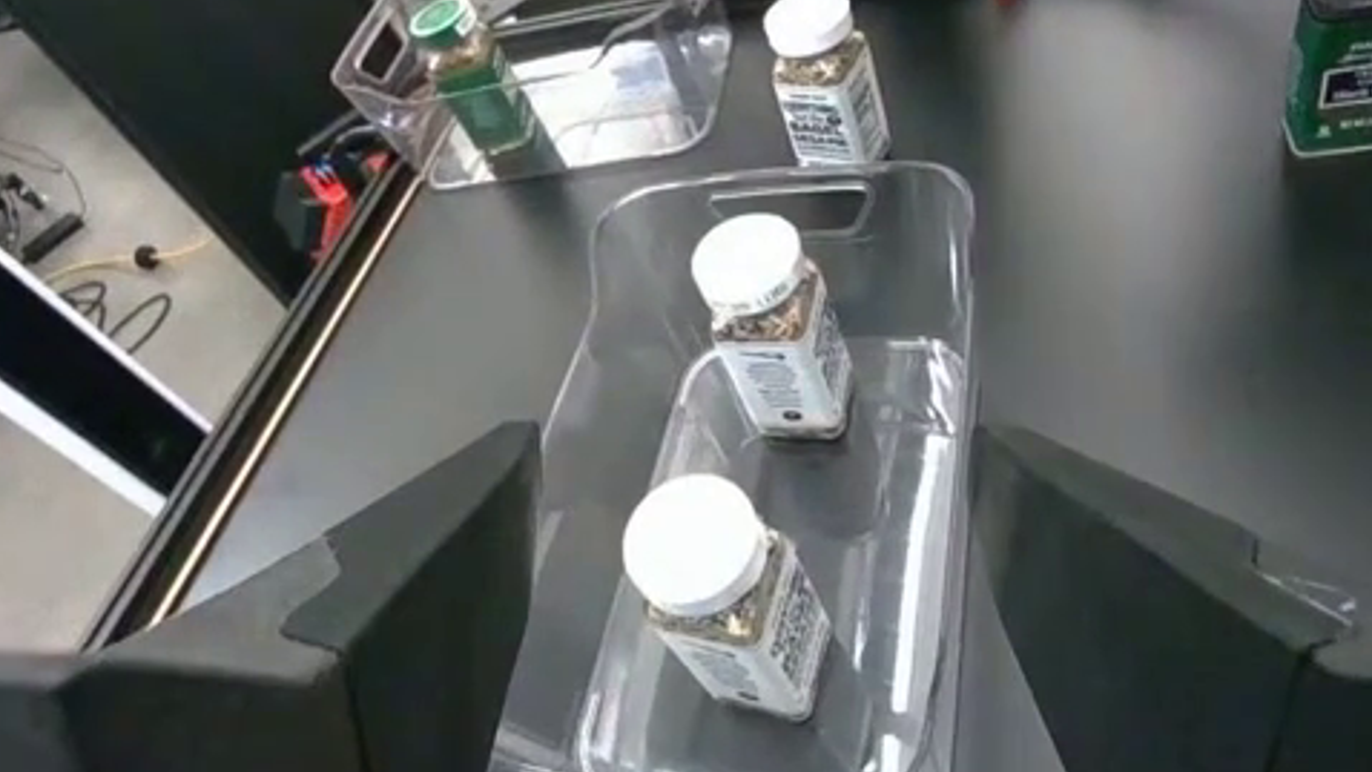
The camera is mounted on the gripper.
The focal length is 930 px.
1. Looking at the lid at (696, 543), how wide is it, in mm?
Looks like 44 mm.
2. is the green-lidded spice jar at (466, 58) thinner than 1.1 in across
no
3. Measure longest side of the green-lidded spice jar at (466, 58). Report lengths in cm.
11.4 cm end to end.
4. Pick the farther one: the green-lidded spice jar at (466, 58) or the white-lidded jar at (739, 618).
Probably the green-lidded spice jar.
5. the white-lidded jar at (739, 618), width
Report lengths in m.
Roughly 0.055 m.
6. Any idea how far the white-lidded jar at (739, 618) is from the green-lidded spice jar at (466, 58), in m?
It comes to 0.447 m.
